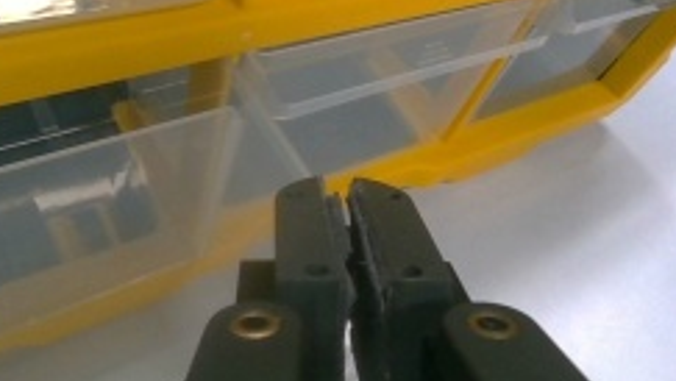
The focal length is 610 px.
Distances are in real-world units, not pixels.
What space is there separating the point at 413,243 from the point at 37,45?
81 millimetres

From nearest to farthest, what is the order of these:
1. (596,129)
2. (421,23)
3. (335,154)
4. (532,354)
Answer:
(532,354), (421,23), (335,154), (596,129)

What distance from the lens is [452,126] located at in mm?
264

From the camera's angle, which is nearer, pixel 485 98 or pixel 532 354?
pixel 532 354

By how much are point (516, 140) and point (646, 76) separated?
0.09 meters

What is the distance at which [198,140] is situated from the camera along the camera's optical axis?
0.484 ft

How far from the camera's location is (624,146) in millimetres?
351

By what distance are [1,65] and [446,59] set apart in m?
0.12

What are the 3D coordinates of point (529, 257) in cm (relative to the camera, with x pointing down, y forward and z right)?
(3.0, 28.2, 8.6)

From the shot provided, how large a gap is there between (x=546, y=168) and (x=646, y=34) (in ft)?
0.26

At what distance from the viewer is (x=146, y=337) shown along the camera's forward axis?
0.669 ft

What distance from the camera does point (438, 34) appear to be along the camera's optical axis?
0.18 m

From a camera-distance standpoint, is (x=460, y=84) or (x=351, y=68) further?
(x=460, y=84)

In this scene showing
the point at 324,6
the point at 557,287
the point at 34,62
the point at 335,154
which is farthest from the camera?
the point at 557,287

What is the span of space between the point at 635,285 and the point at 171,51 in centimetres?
24.8

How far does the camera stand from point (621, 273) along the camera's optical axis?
293mm

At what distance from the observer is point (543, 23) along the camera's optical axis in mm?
209

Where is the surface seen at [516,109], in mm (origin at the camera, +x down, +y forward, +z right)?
(-39, 303, 86)

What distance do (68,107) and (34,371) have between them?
0.10m

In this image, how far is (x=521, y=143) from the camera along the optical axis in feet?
0.97

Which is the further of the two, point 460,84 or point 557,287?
point 557,287

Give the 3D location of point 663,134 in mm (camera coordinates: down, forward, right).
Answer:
(-32, 369, 188)

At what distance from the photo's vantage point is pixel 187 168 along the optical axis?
0.15 metres
